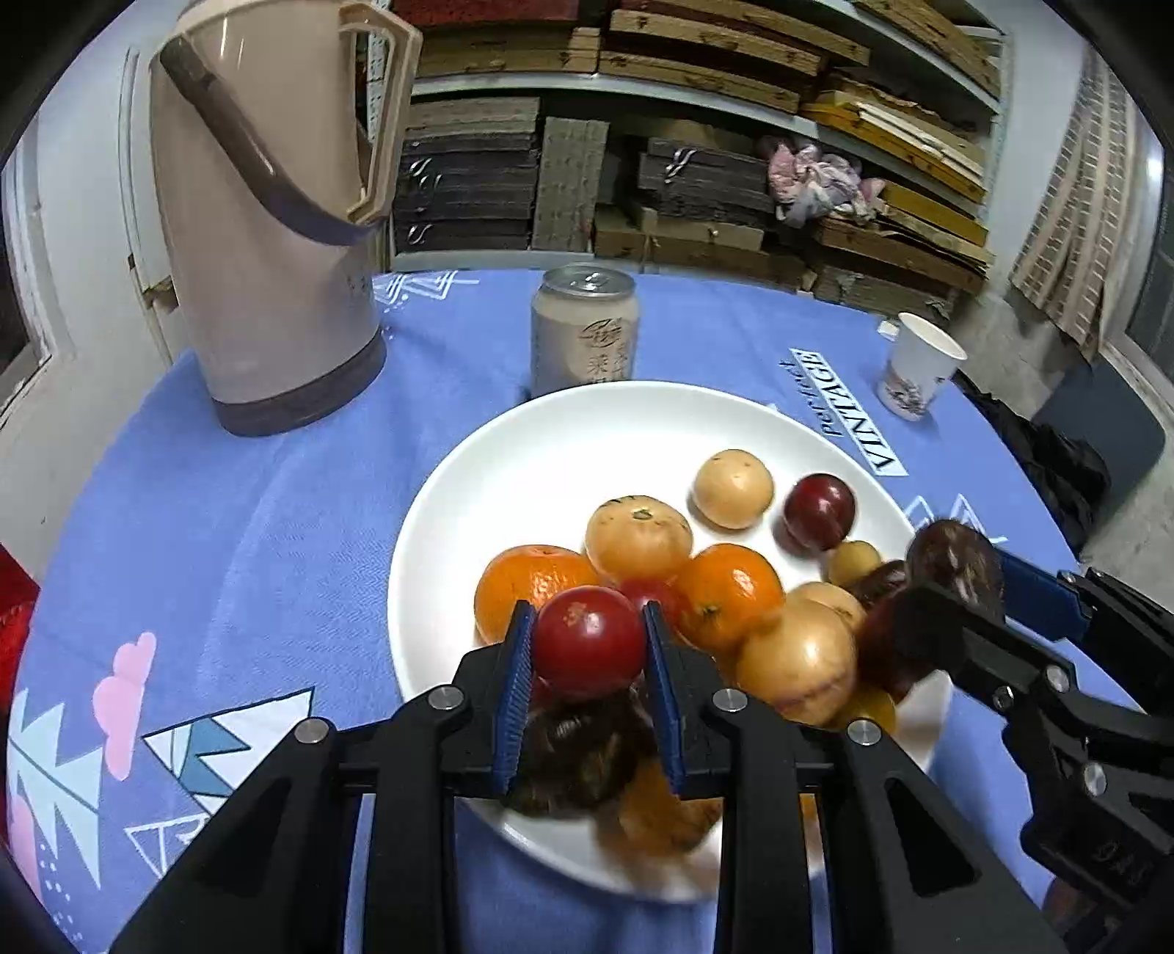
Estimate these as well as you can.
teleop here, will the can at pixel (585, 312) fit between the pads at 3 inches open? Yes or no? Yes.
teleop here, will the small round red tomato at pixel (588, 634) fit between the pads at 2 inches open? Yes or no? Yes.
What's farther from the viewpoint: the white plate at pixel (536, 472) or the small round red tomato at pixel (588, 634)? The white plate.
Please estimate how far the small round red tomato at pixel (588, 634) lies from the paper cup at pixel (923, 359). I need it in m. 0.38 meters.
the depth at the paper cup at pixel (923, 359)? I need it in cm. 30 centimeters.
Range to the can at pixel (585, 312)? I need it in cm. 23 centimeters.
